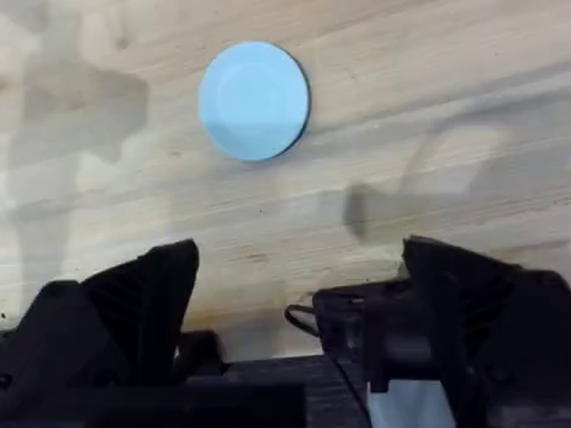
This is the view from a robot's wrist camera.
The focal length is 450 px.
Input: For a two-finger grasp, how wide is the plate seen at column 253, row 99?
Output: 117 millimeters.
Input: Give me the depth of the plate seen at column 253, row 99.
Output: 445 millimeters.
